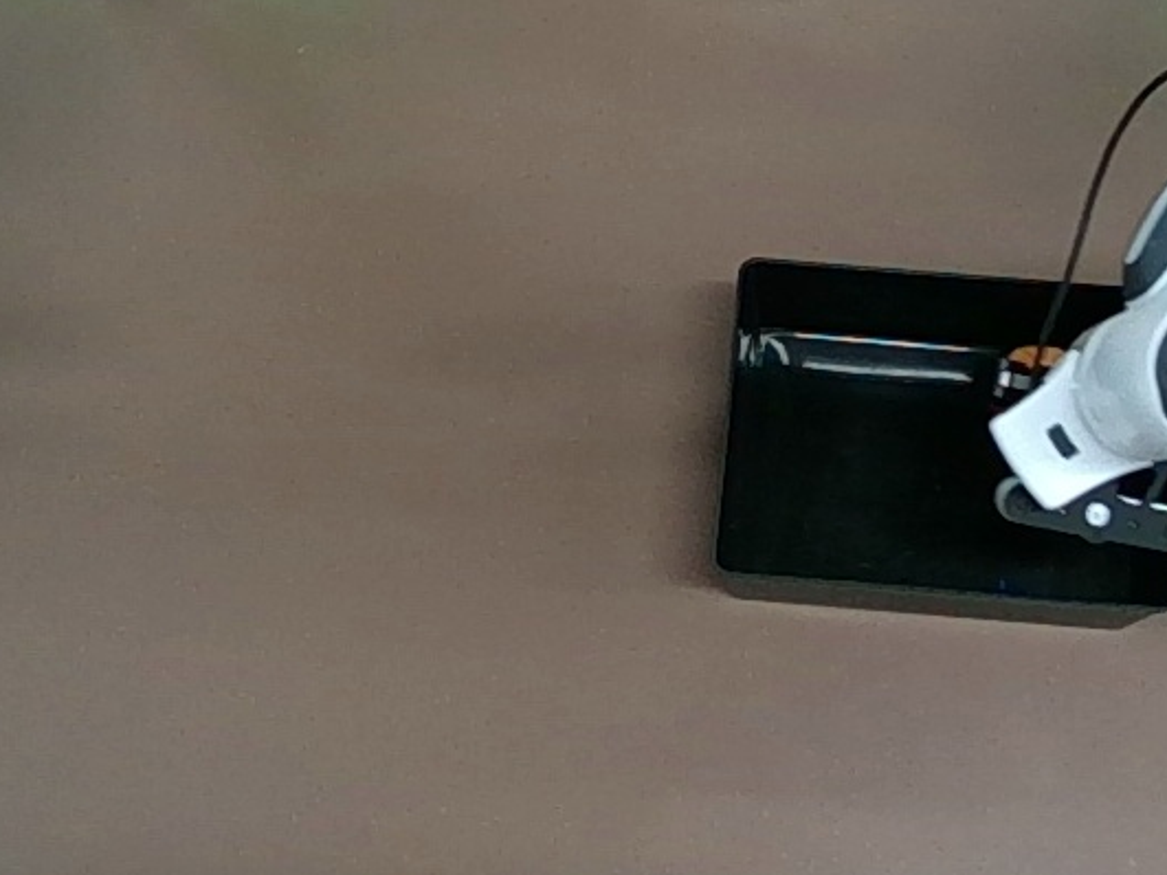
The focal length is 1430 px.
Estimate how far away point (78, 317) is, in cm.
115.4
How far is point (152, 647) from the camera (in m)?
1.07
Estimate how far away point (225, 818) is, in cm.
102.7
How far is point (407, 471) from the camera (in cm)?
111.4
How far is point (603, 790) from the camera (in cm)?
103.3
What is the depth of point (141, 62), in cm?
123.3
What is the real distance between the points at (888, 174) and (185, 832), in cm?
74.6
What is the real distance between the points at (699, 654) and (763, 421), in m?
0.19
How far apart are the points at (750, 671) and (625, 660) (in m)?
0.09
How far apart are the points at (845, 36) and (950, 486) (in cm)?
41.1
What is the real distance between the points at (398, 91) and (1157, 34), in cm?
65.3
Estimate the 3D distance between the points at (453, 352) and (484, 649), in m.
0.24
